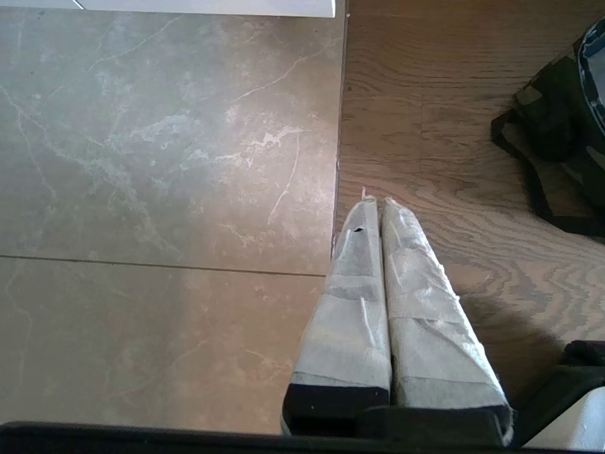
Operator: Checking: how far is the spot at <4, 301> from my camera right now, in centimetres?
Robot: Approximately 68.7cm.
Operator: what is distance of the spot at <600, 281> to the camera
(Unit: centimetres)
Robot: Approximately 57.7cm.
Operator: distance camera the spot at <14, 174>
(Unit: centimetres)
Robot: Approximately 70.4cm.
Operator: How far away does the spot at <423, 109> sit from the point where this was shot, in centimetres?
Robot: Approximately 64.0cm.
Operator: distance from camera to the spot at <594, 348>, in centimetres?
Robot: Approximately 49.9cm.
